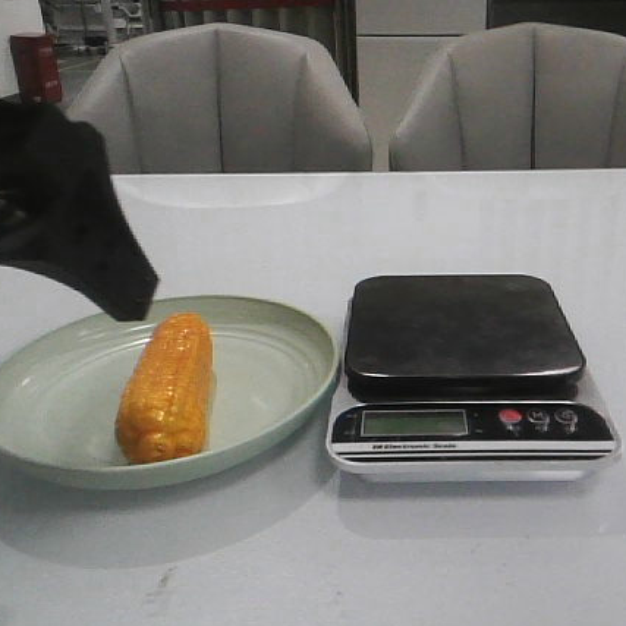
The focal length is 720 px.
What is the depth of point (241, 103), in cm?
120.3
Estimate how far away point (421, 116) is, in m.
1.153
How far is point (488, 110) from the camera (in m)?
1.203
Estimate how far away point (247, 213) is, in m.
0.811
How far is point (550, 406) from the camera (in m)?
0.389
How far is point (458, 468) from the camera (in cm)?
34.4
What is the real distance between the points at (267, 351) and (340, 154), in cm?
69.3
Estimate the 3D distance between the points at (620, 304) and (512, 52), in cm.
78.6
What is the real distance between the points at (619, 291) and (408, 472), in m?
0.321
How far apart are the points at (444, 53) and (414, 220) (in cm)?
55.3
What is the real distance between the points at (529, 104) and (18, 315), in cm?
90.2
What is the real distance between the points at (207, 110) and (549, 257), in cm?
76.7
